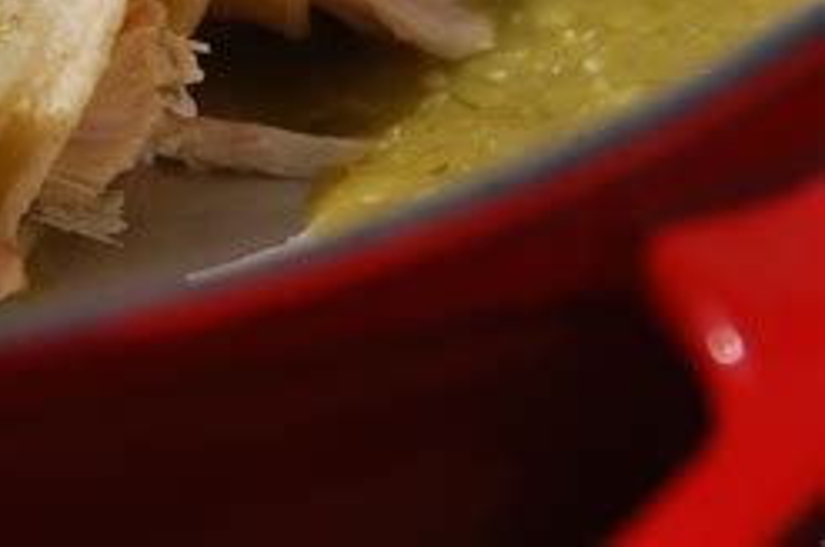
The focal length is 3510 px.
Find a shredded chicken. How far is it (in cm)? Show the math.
Location: (161, 128)
Opposite edges: (61, 151), (362, 145)
Size in pixels = sqrt((362 - 61)**2 + (151 - 145)**2) = 301 px
Real size ~ 3.2 cm
Distance from the camera = focal length * real size / size in pixels = 3510 * 3.2 / 301 = 37.3 cm
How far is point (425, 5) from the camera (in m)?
0.401
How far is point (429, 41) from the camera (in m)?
0.399
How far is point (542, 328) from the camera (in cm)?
28.3
